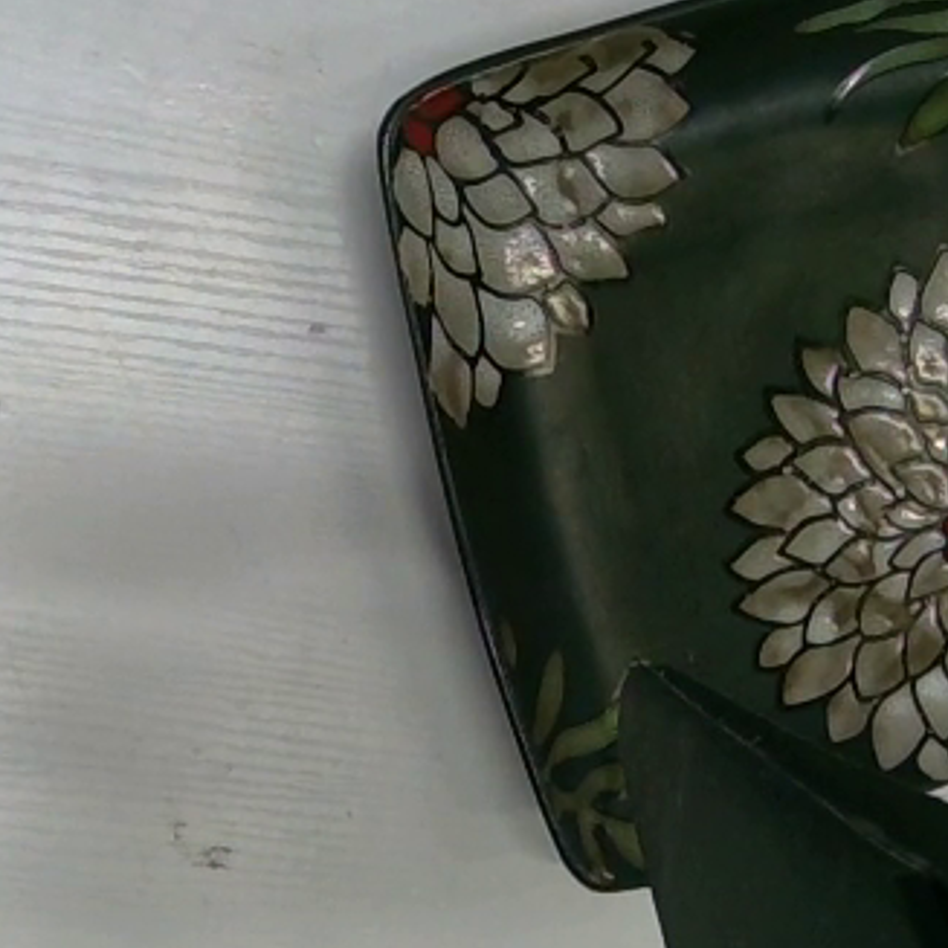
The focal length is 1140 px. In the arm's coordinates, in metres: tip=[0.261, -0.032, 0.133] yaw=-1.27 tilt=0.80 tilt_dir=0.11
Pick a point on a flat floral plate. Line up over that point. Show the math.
Flat floral plate: pixel (833, 398)
Going straight down, the gripper lands at: (211, 580)
Offset right in the picture ~ 0.152 m
Offset up in the picture ~ 0.044 m
Picture right, in the arm's axes = (cos(yaw), sin(yaw)) = (cos(-1.27), sin(-1.27)) = (0.296, -0.955)
Picture up, in the arm's axes = (-sin(yaw), cos(yaw)) = (0.955, 0.296)
Move = offset right * picture right + offset up * picture up = 0.152 * (0.296, -0.955) + 0.044 * (0.955, 0.296) = (0.087, -0.132) m
Target = tip + move = (0.261, -0.032) + (0.087, -0.132) = (0.348, -0.164) m
Length of the move = sqrt(0.087**2 + (-0.132)**2) = 0.158 m
Lined up to begin with (within 0.02 m)? 0.158 >= 0.02, so no
